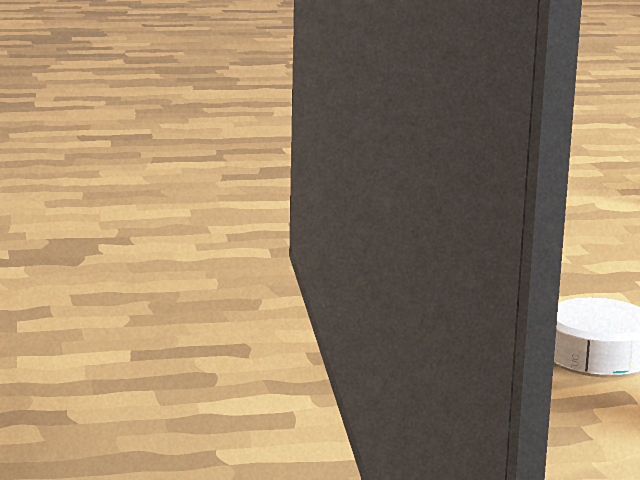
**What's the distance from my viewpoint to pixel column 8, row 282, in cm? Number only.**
130.7

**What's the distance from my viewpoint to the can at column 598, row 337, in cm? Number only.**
113.1

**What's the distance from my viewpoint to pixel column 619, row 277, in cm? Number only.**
135.7

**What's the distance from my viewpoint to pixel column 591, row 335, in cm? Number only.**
113.2

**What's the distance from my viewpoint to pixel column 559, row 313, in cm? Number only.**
116.9

